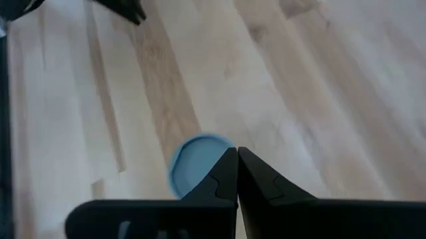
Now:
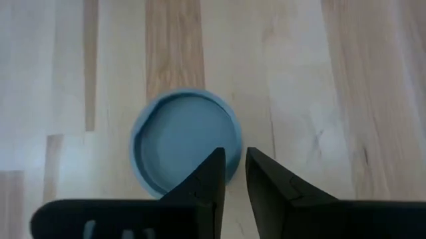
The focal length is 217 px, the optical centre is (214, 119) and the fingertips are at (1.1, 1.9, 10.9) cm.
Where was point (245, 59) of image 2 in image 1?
[218, 92]
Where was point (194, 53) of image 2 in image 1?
[183, 97]
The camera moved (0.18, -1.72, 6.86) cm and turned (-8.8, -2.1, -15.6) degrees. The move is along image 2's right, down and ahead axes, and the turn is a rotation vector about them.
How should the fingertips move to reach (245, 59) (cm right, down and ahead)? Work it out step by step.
Same point in image 1: (218, 92)
Lens distortion: small
With the camera's turn undone = (218, 92) rotated by (8.8, 2.1, 15.6) degrees = (238, 61)
Disparity in x = 238 - 245 = -7 px, too small to triangulate
Estimated depth ≈ 15.5 cm
Right of the camera = (x - centre x) * depth / focal length = (245 - 214) * 15.5 / 217 = 2.2 cm
Down from the camera = (y - centre y) * depth / focal length = (59 - 119) * 15.5 / 217 = -4.3 cm
From the fingertips = (right, down, depth) - fingertips = (2.2, -4.3, 15.5) - (1.1, 1.9, 10.9) = (1.1, -6.2, 4.6) cm
Would the fingertips close on that exact spot? no
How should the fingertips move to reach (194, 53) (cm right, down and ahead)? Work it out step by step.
Same point in image 1: (183, 97)
Lens distortion: small
With the camera's turn undone = (183, 97) rotated by (8.8, 2.1, 15.6) degrees = (202, 56)
Disparity in x = 202 - 194 = 8 px, too small to triangulate
Estimated depth ≈ 16.4 cm
Right of the camera = (x - centre x) * depth / focal length = (194 - 214) * 16.4 / 217 = -1.5 cm
Down from the camera = (y - centre y) * depth / focal length = (53 - 119) * 16.4 / 217 = -5.0 cm
From the fingertips = (right, down, depth) - fingertips = (-1.5, -5.0, 16.4) - (1.1, 1.9, 10.9) = (-2.6, -6.9, 5.5) cm
Would the fingertips close on that exact spot? no
